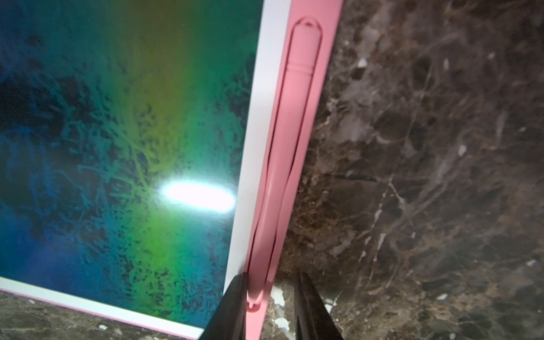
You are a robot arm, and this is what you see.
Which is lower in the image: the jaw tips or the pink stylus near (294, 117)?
the jaw tips
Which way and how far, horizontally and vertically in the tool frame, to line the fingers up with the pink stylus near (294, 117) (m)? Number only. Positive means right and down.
0.009, -0.073
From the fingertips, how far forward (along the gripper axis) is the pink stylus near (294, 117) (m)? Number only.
0.010
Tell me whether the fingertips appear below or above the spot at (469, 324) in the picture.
above
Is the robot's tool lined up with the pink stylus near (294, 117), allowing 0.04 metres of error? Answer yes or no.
no
